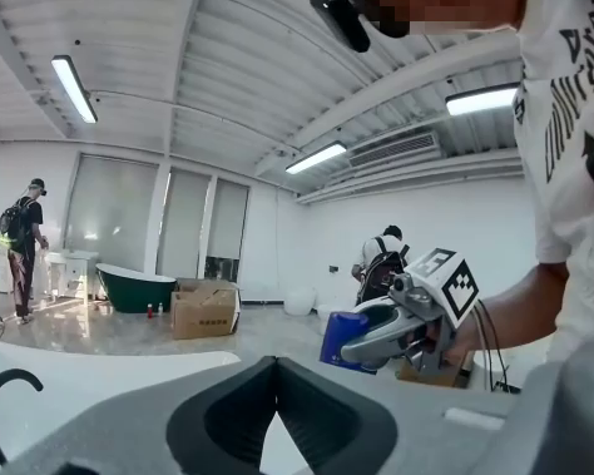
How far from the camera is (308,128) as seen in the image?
239.1cm

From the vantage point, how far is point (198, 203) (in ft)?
11.44

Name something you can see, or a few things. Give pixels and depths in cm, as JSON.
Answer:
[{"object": "box", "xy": [202, 311], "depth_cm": 195.7}, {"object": "green tub", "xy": [135, 286], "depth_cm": 211.8}, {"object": "bottle", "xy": [342, 336], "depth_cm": 20.4}]

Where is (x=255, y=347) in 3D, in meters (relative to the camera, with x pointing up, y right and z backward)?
(-1.349, -0.497, -2.025)

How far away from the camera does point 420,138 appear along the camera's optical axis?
2051 millimetres

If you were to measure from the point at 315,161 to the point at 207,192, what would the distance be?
7.336 ft

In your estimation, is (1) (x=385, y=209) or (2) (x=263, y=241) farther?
(2) (x=263, y=241)

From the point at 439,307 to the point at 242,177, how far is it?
4275mm

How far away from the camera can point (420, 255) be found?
8.811 ft

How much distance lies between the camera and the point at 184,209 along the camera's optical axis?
3.32m

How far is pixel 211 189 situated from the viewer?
3.60 m

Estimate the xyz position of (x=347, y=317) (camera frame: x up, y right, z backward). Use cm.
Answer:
(-9.4, 6.3, -21.1)

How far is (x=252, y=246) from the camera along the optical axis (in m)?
4.12

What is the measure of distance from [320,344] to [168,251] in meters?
3.16

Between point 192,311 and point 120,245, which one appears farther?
point 120,245

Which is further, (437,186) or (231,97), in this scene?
(437,186)

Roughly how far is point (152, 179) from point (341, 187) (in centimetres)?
355.7

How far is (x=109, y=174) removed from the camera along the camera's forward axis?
245.9cm
